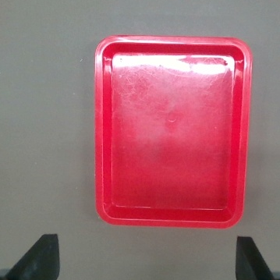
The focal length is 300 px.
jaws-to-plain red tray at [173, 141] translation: Right by 2.0 centimeters, up by 0.1 centimeters, forward by 38.8 centimeters
